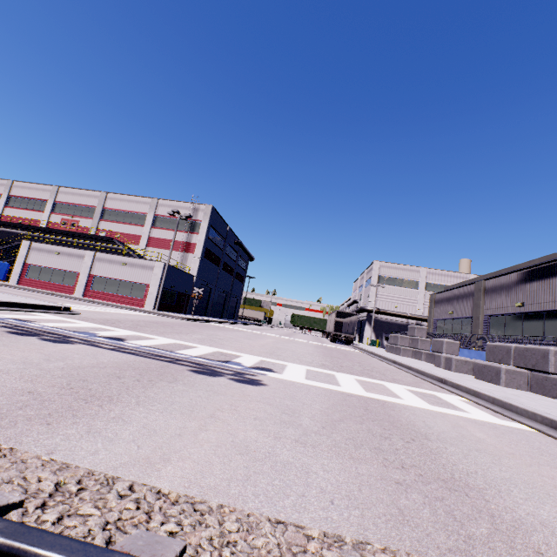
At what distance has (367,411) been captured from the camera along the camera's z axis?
4.68m

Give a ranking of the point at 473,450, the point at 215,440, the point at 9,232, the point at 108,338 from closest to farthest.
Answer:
the point at 215,440 → the point at 473,450 → the point at 108,338 → the point at 9,232

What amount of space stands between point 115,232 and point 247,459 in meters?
43.7

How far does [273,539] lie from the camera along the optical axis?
1.43 meters

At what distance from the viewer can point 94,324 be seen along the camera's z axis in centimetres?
986

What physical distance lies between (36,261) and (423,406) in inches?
1516

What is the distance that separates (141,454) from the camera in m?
2.15

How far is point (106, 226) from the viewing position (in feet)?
129

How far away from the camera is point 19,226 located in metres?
38.9

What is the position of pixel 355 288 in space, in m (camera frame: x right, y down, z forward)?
(19.39, 2.52, 70.12)

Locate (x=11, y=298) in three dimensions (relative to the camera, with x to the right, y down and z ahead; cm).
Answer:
(-1047, 80, 1093)

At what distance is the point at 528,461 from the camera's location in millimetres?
3605

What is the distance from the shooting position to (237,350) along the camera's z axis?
32.0 ft

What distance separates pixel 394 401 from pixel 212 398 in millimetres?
4009

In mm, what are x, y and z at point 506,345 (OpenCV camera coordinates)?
(10445, 3095, 12781)

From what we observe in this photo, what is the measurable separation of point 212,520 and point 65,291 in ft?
116

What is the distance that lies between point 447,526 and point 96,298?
110ft

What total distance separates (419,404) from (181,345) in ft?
21.6

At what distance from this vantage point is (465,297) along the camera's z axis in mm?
22094

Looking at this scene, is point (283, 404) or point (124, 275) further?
point (124, 275)

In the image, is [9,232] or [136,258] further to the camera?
[9,232]

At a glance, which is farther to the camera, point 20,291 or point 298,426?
point 20,291

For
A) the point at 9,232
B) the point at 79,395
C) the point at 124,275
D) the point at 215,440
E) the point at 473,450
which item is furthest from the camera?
the point at 9,232
